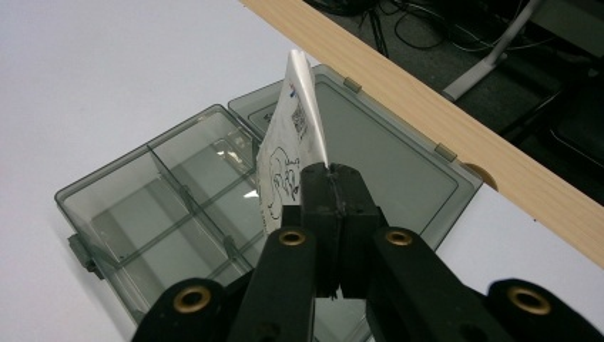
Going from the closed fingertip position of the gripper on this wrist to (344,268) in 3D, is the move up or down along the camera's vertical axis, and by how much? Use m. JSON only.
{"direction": "down", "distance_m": 0.017}

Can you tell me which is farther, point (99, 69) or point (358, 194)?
point (99, 69)

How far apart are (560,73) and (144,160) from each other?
6.339ft

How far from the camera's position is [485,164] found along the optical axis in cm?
32.7

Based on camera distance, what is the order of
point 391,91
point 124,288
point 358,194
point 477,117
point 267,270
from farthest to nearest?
point 477,117 → point 391,91 → point 124,288 → point 358,194 → point 267,270

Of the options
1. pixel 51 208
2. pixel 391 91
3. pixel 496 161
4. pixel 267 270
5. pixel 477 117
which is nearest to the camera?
pixel 267 270

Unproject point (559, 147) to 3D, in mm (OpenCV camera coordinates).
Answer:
(585, -54, 694)

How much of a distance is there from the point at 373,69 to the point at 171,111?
24.7cm

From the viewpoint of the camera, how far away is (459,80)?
1.370 meters

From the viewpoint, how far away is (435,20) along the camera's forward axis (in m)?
1.640

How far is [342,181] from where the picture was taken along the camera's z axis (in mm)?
93

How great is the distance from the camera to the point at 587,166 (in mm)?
658

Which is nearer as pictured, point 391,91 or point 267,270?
point 267,270

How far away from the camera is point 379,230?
7.5 centimetres

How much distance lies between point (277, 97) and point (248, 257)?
14.9cm

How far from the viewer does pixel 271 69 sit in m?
0.339

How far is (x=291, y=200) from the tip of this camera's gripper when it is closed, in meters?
0.032

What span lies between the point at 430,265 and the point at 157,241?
0.212 meters

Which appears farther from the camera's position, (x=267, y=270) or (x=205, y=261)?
(x=205, y=261)

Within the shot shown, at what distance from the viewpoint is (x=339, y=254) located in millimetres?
81

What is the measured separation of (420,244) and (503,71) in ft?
5.709

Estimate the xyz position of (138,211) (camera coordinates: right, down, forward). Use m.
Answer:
(-0.124, 0.031, 0.236)

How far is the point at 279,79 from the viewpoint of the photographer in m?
0.333

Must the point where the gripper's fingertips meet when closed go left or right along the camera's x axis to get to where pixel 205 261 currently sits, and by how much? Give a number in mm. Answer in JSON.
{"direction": "left", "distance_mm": 77}

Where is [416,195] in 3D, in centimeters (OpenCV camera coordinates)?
(9.9, 2.1, 26.3)

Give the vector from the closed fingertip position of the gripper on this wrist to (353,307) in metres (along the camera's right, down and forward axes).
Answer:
(0.028, 0.087, 0.104)

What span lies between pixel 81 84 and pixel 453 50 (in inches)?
64.95
